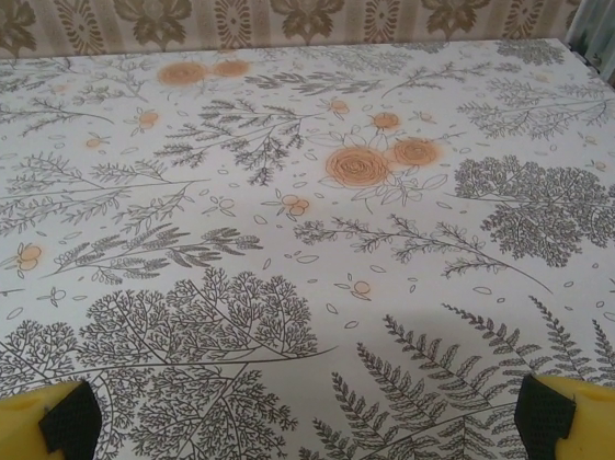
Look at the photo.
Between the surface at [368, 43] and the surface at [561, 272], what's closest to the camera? The surface at [561, 272].
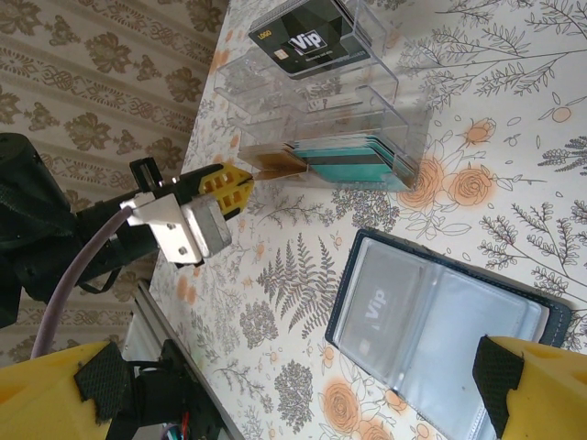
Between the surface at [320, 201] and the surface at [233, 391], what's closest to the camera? The surface at [320, 201].
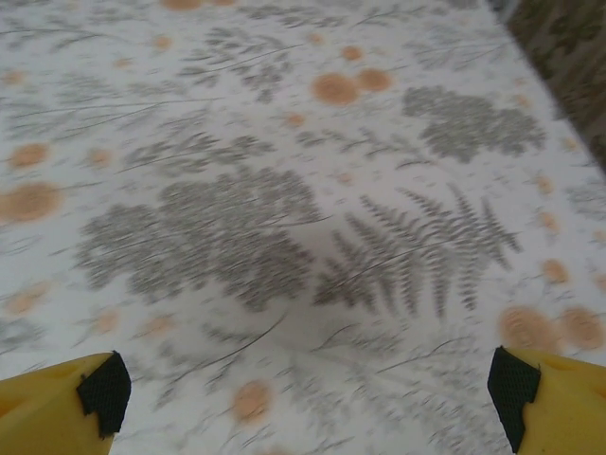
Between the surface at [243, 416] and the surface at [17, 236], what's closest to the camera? The surface at [243, 416].
